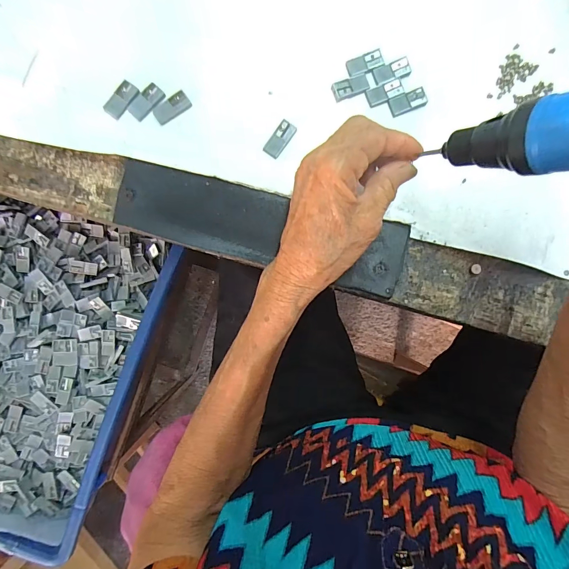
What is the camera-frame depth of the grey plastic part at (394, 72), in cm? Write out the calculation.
Opposite edges: (373, 78), (410, 65)
True span across the view ≈ 3.0 cm
Span in pixels = √((410 − 373)² + (78 − 65)²) = 39 px
Focal length ≈ 350 px
Distance from the camera = focal length × true span ÷ span in pixels = 350 × 3.0 ÷ 39 = 26.9 cm
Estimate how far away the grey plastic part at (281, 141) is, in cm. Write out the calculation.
Opposite edges: (291, 123), (268, 155)
True span across the view ≈ 3.0 cm
Span in pixels = √((291 − 268)² + (155 − 123)²) = 39 px
Distance from the camera = focal length × true span ÷ span in pixels = 350 × 3.0 ÷ 39 = 26.9 cm
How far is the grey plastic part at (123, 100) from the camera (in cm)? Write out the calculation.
Opposite edges: (132, 84), (109, 115)
True span across the view ≈ 2.9 cm
Span in pixels = √((132 − 109)² + (115 − 84)²) = 39 px
Distance from the camera = focal length × true span ÷ span in pixels = 350 × 2.9 ÷ 39 = 26.0 cm
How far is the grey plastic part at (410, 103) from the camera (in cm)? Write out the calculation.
Opposite edges: (389, 109), (426, 95)
True span across the view ≈ 3.0 cm
Span in pixels = √((426 − 389)² + (109 − 95)²) = 40 px
Distance from the camera = focal length × true span ÷ span in pixels = 350 × 3.0 ÷ 40 = 26.2 cm
